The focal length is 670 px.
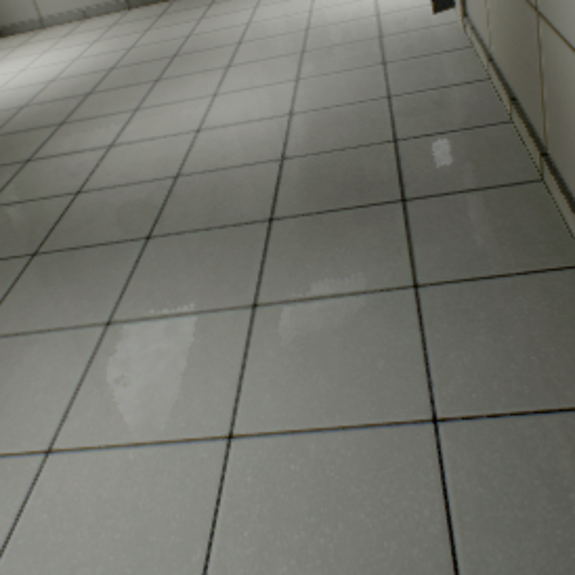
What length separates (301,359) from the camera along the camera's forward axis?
193 centimetres

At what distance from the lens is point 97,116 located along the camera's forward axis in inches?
157

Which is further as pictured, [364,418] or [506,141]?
[506,141]

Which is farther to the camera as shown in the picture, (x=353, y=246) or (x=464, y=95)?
(x=464, y=95)

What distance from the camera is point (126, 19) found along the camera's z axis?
6.13m

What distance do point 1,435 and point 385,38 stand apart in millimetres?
3115

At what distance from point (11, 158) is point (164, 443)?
255 centimetres

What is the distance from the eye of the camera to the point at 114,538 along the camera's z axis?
1626 mm

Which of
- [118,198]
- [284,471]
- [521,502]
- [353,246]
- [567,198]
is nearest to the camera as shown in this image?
[521,502]

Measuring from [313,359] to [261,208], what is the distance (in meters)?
0.89

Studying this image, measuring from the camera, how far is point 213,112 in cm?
360

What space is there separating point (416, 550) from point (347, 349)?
0.59 metres

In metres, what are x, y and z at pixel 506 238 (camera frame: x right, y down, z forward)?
(0.69, -0.17, 2.15)

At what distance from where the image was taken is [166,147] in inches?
131

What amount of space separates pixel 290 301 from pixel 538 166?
1.03m

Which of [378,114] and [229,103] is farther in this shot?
[229,103]

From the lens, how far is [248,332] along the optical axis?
81.5 inches

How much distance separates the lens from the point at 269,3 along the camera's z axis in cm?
539

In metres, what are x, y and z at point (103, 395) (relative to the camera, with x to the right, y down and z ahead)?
(-0.53, 0.29, 2.00)

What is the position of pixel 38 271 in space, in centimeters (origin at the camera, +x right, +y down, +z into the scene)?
(-97, -8, 263)

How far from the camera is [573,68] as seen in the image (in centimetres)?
173

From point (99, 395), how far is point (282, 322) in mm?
563

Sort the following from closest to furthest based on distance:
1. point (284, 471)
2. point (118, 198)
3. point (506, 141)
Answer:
point (284, 471) < point (506, 141) < point (118, 198)
